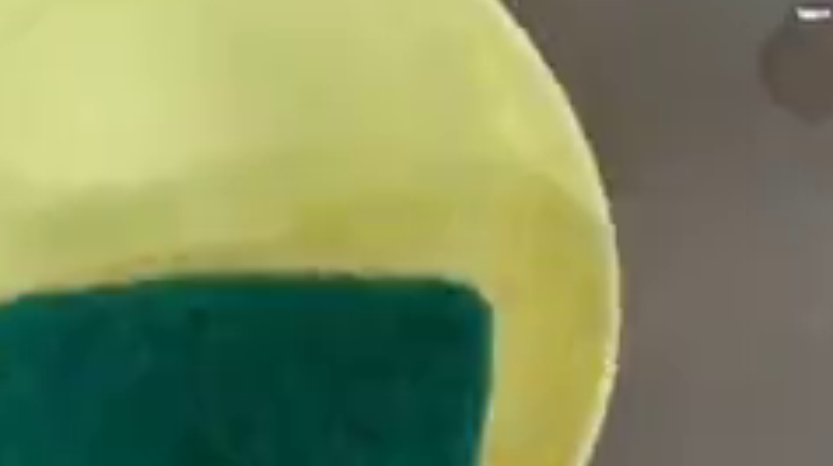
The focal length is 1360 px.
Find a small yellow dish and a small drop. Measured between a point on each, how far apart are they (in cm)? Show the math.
Small yellow dish: at (12, 57), depth ≈ 18.7 cm
Small drop: at (824, 61), depth ≈ 19.0 cm
Difference across the image ≈ 11.3 cm
Depth difference = 19.0 - 18.7 = 0.3 cm
Total distance = sqrt(difference across the image^2 + depth difference^2) = sqrt(11.3^2 + 0.3^2) = 11.3 cm
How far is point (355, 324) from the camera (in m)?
0.137
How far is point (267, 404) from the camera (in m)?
0.132
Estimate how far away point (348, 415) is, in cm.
13.2
